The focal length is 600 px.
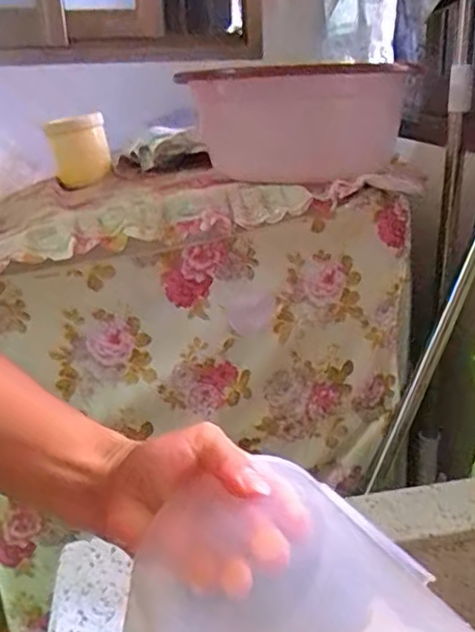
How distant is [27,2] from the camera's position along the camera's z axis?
107.3 cm

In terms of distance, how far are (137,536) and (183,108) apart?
92.3cm

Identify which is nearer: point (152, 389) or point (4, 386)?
point (4, 386)

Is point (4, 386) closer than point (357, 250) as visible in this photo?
Yes

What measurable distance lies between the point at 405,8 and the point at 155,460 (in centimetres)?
92.5

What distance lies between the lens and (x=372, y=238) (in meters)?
0.697

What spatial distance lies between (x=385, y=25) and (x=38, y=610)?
3.350 feet

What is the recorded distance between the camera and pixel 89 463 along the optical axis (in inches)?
13.93

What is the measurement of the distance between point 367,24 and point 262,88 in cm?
41.9

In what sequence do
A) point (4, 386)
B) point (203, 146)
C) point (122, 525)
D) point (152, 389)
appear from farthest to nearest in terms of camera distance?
point (203, 146) → point (152, 389) → point (4, 386) → point (122, 525)

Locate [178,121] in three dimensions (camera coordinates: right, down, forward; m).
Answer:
(-0.110, -0.366, 1.126)

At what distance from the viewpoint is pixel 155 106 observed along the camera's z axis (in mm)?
1130

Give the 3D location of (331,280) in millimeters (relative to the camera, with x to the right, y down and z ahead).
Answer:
(112, -42, 713)

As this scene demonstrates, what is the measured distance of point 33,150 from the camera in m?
1.222

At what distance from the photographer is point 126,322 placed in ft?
2.292

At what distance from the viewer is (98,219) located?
666 millimetres

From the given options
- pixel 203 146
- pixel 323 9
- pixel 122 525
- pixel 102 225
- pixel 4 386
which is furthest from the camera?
pixel 323 9

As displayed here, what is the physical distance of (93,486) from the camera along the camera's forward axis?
1.147 feet

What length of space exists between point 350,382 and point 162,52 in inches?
29.98

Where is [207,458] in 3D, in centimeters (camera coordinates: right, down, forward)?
(-1.6, 7.5, 32.2)

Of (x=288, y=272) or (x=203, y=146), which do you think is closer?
(x=288, y=272)

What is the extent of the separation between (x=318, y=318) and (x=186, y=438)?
422 mm

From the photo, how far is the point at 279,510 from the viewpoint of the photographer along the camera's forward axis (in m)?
0.299
